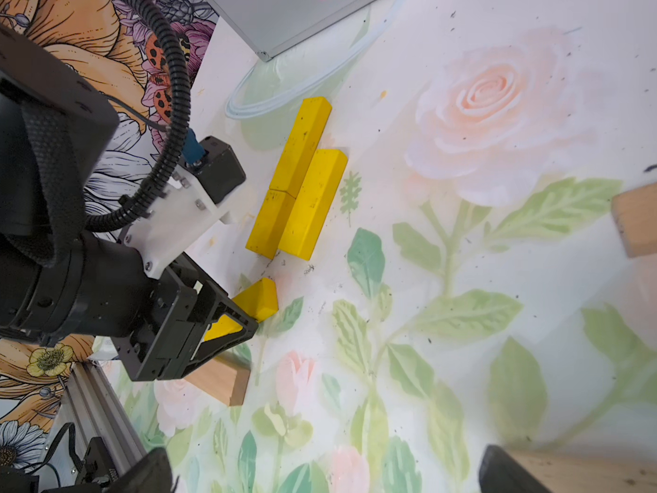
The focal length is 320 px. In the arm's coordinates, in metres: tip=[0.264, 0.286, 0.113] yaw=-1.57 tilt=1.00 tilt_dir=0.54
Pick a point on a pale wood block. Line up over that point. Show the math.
Pale wood block: at (223, 378)
Where the gripper would land: (448, 431)
Error right in the image ~ -0.188 m
Error up in the image ~ 0.030 m
Image right, in the arm's axes = (cos(yaw), sin(yaw)) = (cos(-1.57), sin(-1.57)) = (0.001, -1.000)
Image up, in the arm's axes = (-sin(yaw), cos(yaw)) = (1.000, 0.001)
Move = error right * image right + error up * image up = -0.188 * (0.001, -1.000) + 0.030 * (1.000, 0.001) = (0.030, 0.188) m
New position = tip + move = (0.264, 0.286) + (0.030, 0.188) = (0.294, 0.474) m
Length of the move = sqrt(0.030**2 + 0.188**2) = 0.190 m
Already lined up (within 0.02 m)? 0.190 >= 0.02, so no
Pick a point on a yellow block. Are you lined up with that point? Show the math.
Yellow block: at (260, 298)
Where the gripper would land: (448, 431)
Error right in the image ~ -0.149 m
Error up in the image ~ 0.093 m
Image right, in the arm's axes = (cos(yaw), sin(yaw)) = (cos(-1.57), sin(-1.57)) = (0.001, -1.000)
Image up, in the arm's axes = (-sin(yaw), cos(yaw)) = (1.000, 0.001)
Move = error right * image right + error up * image up = -0.149 * (0.001, -1.000) + 0.093 * (1.000, 0.001) = (0.093, 0.149) m
New position = tip + move = (0.264, 0.286) + (0.093, 0.149) = (0.357, 0.435) m
Length of the move = sqrt(0.093**2 + 0.149**2) = 0.176 m
Lined up (within 0.02 m)? 0.176 >= 0.02, so no
